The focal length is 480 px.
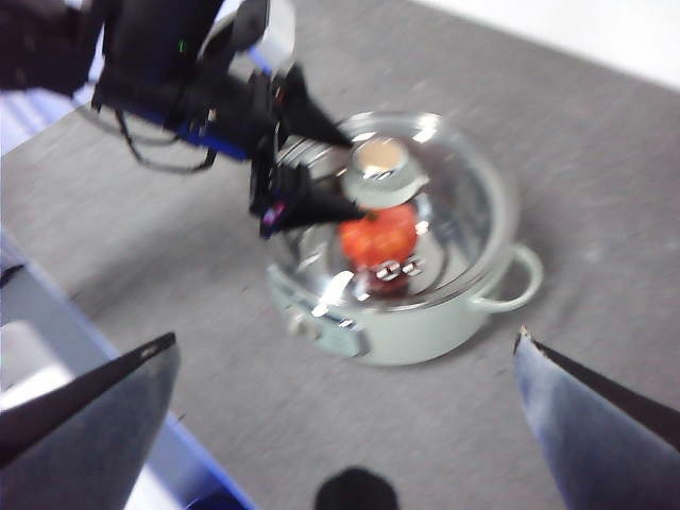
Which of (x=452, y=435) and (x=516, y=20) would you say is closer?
(x=452, y=435)

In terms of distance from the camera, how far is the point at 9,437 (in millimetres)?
75

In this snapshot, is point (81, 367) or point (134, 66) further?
point (81, 367)

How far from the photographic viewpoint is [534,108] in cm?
68.6

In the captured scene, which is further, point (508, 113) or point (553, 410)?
point (508, 113)

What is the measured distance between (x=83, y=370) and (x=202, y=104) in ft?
1.158

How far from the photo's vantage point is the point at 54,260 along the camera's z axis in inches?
24.18

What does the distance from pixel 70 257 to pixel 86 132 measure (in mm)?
243

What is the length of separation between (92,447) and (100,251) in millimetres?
592

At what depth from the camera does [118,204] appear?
0.659 meters

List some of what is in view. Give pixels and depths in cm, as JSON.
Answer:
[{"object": "pot", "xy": [425, 329], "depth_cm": 41.1}]

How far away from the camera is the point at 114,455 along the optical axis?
9.8 centimetres

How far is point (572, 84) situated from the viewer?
70.7cm

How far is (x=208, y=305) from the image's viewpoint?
55.8 cm

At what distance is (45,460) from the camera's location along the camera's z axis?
7.8 cm

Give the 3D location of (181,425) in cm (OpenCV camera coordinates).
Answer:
(-16.8, 17.3, 48.3)

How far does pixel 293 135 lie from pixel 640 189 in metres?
0.444

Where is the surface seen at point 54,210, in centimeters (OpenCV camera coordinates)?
(-40.4, -5.9, 66.3)
